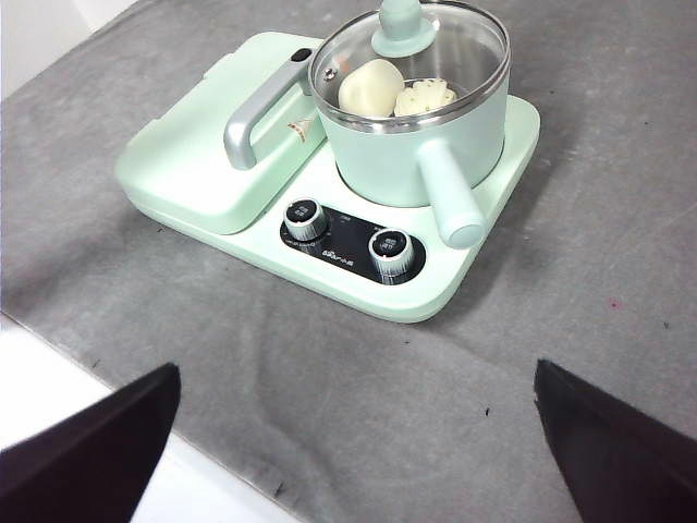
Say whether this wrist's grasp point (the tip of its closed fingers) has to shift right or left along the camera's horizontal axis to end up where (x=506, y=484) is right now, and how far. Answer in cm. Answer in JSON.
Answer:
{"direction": "right", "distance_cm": 9.7}

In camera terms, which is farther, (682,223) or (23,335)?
(23,335)

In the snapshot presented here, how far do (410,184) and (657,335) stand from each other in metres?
0.214

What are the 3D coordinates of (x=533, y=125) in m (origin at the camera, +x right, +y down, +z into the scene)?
(0.157, -0.120, 0.441)

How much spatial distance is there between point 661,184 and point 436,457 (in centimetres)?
31.5

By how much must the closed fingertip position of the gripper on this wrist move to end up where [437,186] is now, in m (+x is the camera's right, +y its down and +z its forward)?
(0.054, -0.080, 0.214)

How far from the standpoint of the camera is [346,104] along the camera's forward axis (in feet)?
1.347

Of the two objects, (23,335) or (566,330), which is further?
(23,335)

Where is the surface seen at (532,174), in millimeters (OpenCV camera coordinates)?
(170, -83, 478)

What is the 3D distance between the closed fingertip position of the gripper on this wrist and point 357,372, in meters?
0.275

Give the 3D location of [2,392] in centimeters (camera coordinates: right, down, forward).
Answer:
(-32.4, 12.1, 44.9)

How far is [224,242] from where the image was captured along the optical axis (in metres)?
0.438

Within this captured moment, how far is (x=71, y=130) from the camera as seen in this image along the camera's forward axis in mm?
693

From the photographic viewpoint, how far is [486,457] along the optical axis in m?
0.336

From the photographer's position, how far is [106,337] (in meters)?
0.463

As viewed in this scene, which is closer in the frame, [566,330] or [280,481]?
[280,481]

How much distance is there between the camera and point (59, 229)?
1.875 feet

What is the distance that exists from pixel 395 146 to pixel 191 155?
0.687ft

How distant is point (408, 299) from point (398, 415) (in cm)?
8.7

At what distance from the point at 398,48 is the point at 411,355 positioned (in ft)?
0.767

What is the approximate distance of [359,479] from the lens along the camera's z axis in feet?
1.126

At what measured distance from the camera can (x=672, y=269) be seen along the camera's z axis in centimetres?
39.1

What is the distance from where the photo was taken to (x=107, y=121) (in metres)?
0.689

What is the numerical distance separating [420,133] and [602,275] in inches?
7.56

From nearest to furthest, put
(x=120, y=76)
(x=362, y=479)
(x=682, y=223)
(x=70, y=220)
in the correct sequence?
(x=362, y=479), (x=682, y=223), (x=70, y=220), (x=120, y=76)

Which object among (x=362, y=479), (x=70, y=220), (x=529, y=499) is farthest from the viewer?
(x=70, y=220)

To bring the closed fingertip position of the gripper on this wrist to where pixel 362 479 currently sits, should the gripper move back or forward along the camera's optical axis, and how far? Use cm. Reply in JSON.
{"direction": "forward", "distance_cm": 22.0}
